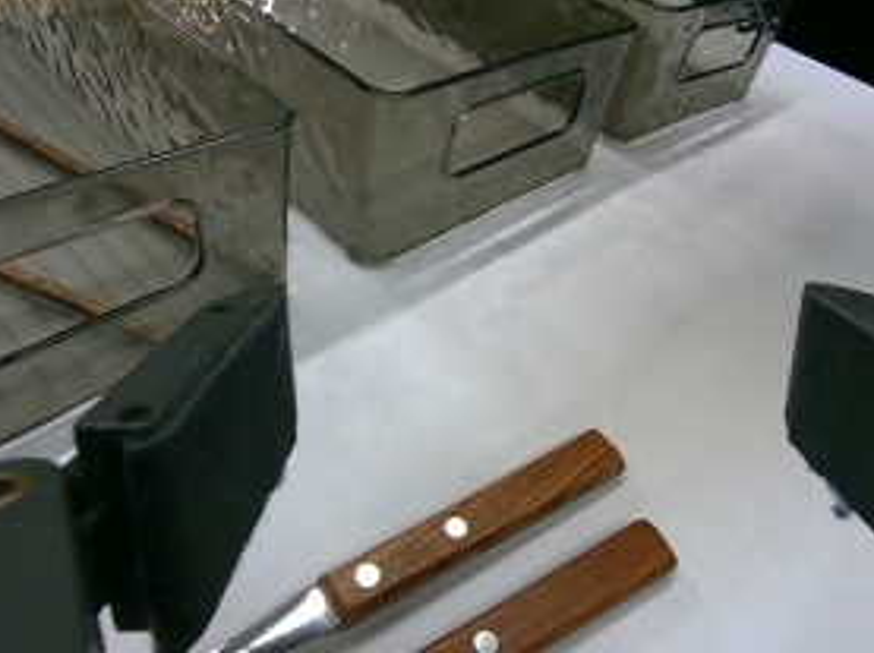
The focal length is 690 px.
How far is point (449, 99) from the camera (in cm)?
23.8
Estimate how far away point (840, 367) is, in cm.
8.7
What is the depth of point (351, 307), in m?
0.250
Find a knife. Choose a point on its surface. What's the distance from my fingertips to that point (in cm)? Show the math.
Where the fingertips would meet: pixel (550, 313), depth ≈ 11.2 cm
Knife: pixel (471, 525), depth ≈ 18.4 cm
Forward = object depth − fingertip depth = 18.4 − 11.2 = 7.2 cm
Right of the fingertips ≈ -1.4 cm
Down from the fingertips ≈ 6.2 cm
Distance = √(forward² + right² + down²) = √(7.2² + (-1.4)² + 6.2²) = 9.6 cm
